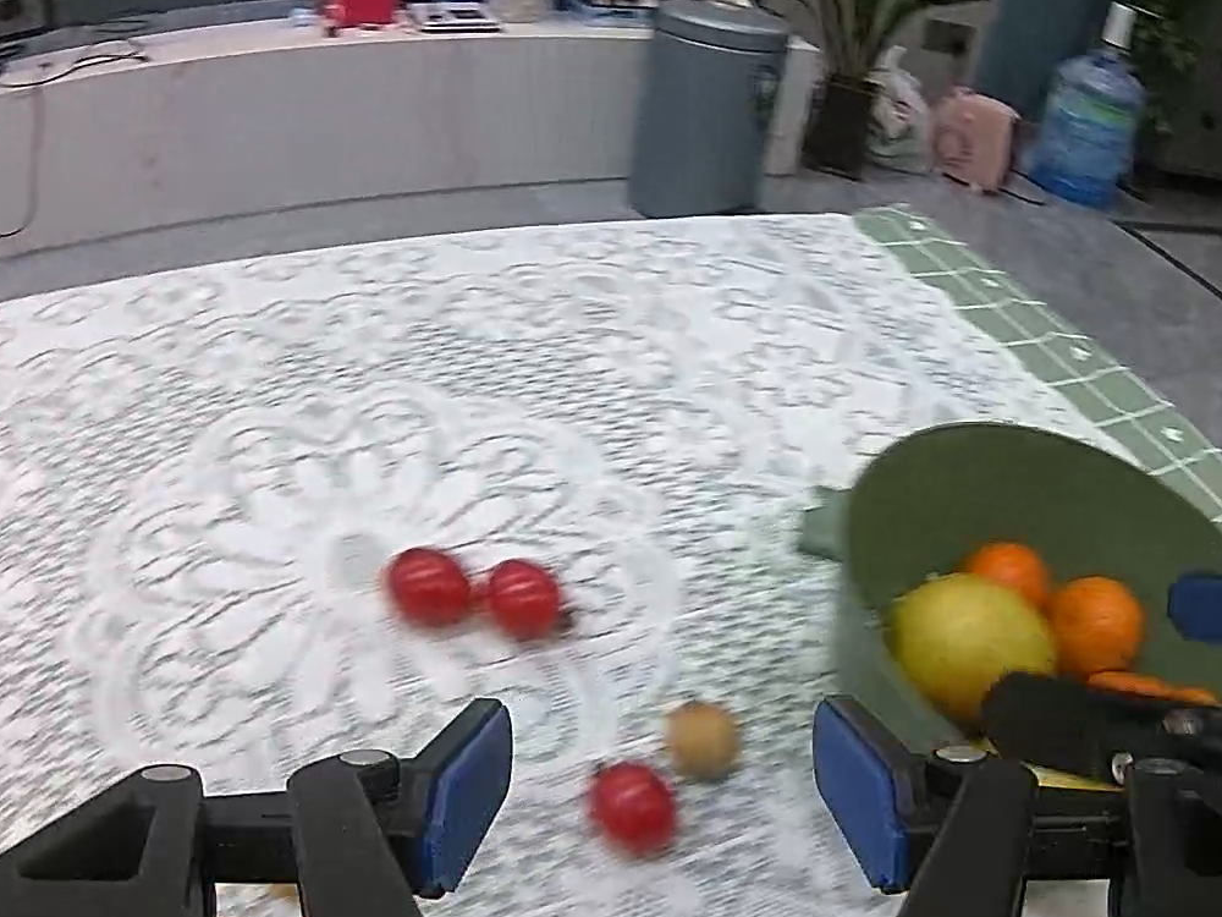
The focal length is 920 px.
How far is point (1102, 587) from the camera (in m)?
0.353
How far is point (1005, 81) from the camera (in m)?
2.298
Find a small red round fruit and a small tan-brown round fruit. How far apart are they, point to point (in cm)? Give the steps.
Small red round fruit: pixel (629, 807), depth ≈ 27.8 cm
Small tan-brown round fruit: pixel (699, 737), depth ≈ 30.5 cm
Offset in the image plane ≈ 2.8 cm
Depth offset = 30.5 − 27.8 = 2.7 cm
Total distance = √(offset in the image plane² + depth offset²) = √(2.8² + 2.7²) = 3.9 cm
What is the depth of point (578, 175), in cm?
169.6
